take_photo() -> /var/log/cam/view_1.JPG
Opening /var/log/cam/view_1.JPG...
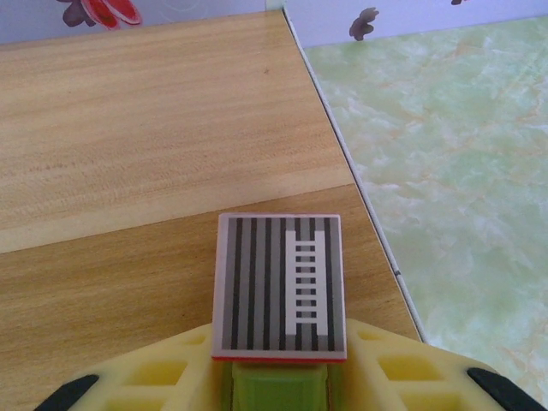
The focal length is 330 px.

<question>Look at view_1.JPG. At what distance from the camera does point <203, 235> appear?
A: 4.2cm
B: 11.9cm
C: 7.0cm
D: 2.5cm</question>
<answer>B</answer>
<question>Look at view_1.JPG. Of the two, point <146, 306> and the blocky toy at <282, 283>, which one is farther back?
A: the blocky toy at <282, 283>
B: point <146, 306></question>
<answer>B</answer>
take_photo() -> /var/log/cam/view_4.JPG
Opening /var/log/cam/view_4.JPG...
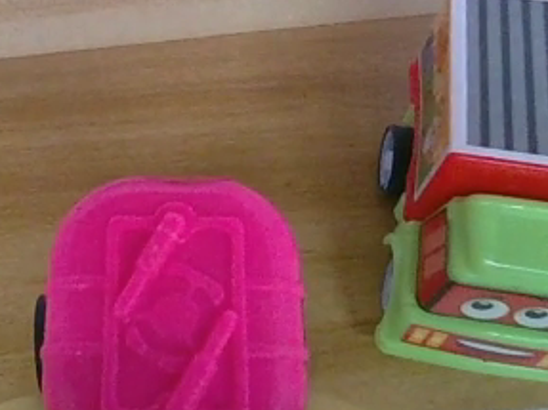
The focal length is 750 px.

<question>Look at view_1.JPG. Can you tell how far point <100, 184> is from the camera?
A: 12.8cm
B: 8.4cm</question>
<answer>A</answer>
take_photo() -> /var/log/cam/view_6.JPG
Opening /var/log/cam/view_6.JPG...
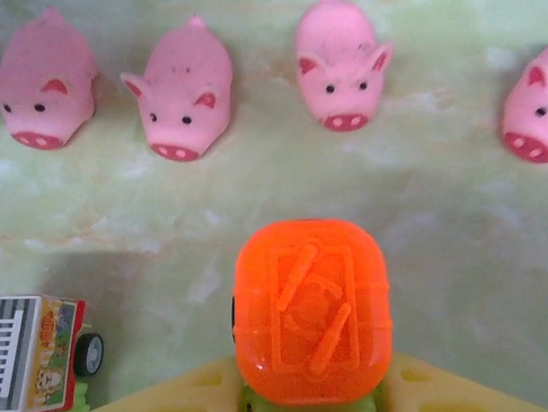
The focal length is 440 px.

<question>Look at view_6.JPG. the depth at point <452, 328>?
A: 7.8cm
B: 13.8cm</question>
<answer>B</answer>
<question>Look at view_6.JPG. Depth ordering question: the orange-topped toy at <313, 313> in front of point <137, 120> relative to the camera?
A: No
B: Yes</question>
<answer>B</answer>
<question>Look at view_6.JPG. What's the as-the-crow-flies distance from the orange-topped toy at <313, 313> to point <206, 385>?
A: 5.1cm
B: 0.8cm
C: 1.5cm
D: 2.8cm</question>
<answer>D</answer>
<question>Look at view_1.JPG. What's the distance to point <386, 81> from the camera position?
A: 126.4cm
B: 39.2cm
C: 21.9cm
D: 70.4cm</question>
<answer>B</answer>
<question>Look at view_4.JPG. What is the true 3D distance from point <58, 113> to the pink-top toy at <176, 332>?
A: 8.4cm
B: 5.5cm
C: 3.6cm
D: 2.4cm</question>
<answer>A</answer>
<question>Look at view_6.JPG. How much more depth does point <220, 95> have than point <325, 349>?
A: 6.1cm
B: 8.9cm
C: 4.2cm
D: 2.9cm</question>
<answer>B</answer>
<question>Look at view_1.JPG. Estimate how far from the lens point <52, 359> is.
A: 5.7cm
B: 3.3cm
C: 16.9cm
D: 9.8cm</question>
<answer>D</answer>
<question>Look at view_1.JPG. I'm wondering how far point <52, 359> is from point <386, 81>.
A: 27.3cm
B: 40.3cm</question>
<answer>B</answer>
